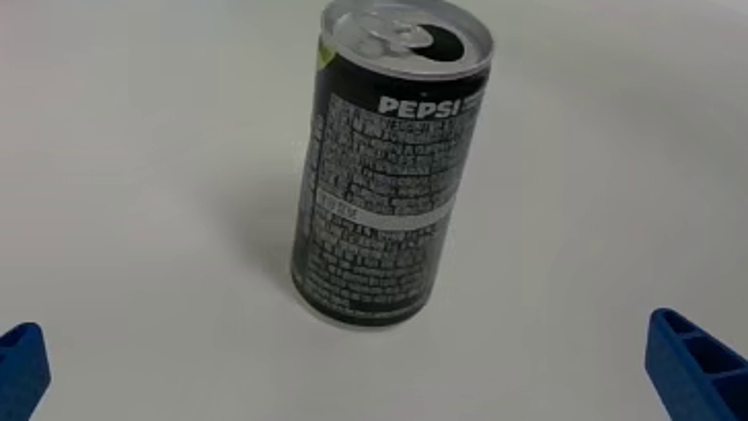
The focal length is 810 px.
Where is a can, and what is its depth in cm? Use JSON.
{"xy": [397, 105], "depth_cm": 22.6}
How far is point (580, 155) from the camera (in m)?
0.383
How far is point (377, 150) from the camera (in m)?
0.236
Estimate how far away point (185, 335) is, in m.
0.266
